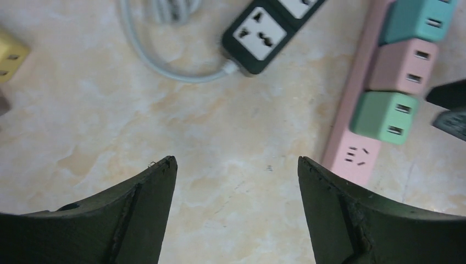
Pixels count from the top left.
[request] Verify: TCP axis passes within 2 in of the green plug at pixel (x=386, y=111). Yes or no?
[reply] No.
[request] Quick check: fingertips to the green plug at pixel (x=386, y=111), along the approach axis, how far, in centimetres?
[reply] It's 5.2 cm.
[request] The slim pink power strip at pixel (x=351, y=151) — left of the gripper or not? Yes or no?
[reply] No.
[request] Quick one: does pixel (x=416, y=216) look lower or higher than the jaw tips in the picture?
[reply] In the picture, pixel (x=416, y=216) appears lower than the jaw tips.
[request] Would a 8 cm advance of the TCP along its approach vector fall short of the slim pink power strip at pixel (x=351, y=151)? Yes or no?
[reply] No.
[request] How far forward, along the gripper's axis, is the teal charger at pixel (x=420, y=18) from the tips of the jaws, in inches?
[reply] Looks like 3.8 in.
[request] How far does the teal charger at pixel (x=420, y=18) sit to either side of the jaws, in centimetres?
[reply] 13.8 cm to the right, approximately.
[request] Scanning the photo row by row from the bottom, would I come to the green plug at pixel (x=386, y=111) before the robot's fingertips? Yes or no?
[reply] No.
